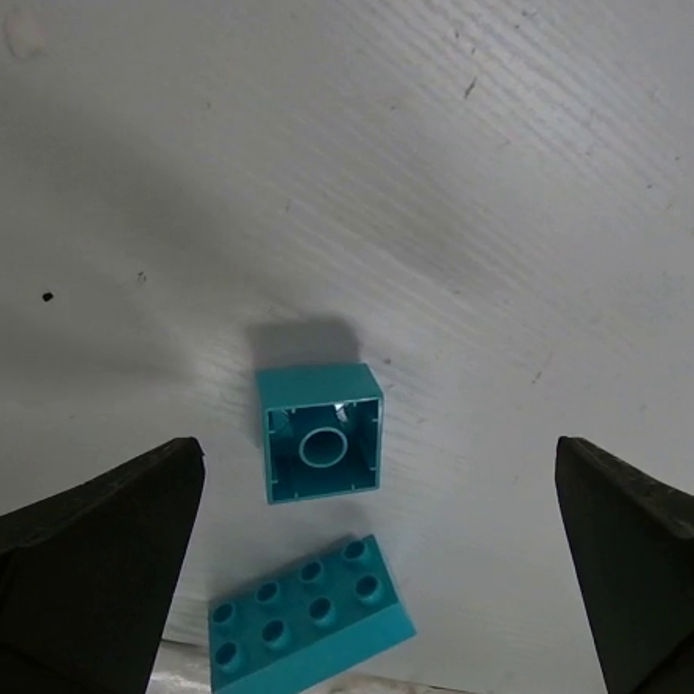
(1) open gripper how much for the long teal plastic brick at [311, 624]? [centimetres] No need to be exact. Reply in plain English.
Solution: To fit around the long teal plastic brick at [311, 624], the fingers should spread 4 centimetres.
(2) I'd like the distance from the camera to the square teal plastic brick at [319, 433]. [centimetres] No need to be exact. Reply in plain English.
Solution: The distance between the lens and the square teal plastic brick at [319, 433] is 17 centimetres.
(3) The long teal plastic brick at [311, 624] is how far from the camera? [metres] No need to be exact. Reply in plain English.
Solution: The camera sees the long teal plastic brick at [311, 624] at a depth of 0.19 metres.
